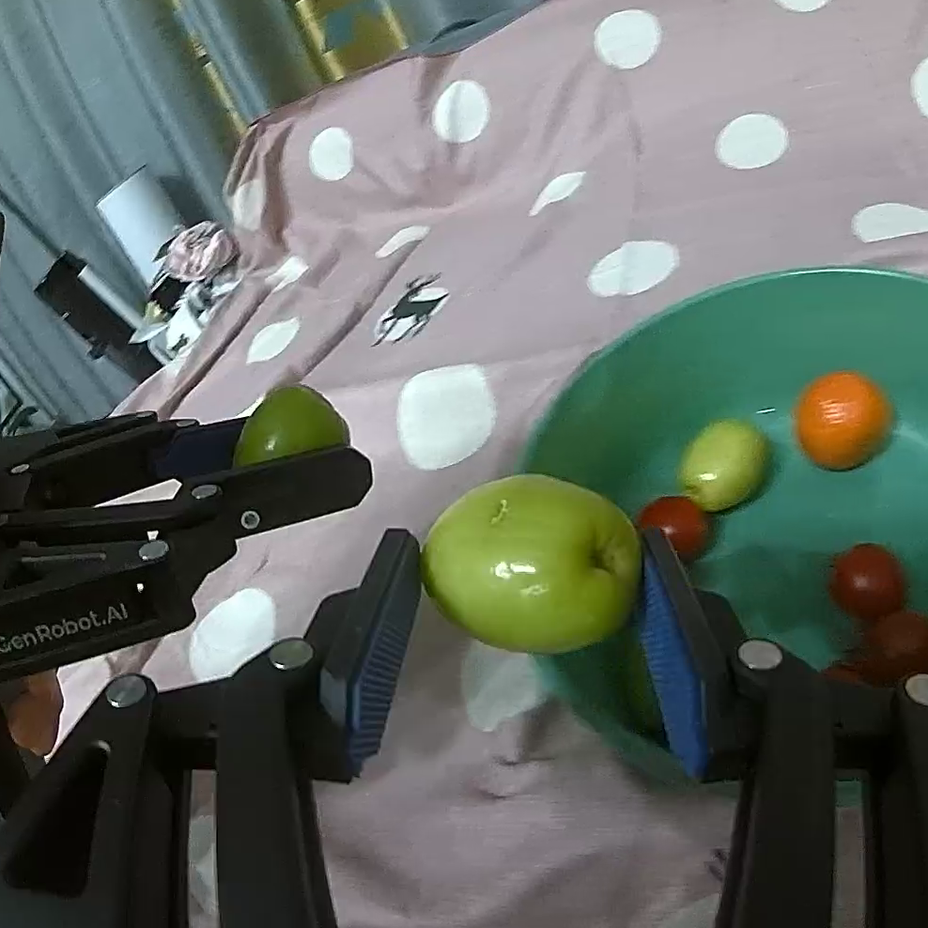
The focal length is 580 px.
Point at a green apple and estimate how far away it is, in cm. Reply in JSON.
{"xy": [529, 564], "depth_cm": 9.8}
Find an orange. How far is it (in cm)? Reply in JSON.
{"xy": [842, 415], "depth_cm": 21.5}
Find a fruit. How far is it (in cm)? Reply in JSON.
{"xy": [722, 466], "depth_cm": 23.0}
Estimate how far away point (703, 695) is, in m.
0.07
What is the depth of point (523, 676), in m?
0.19
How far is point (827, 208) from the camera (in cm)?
38.1
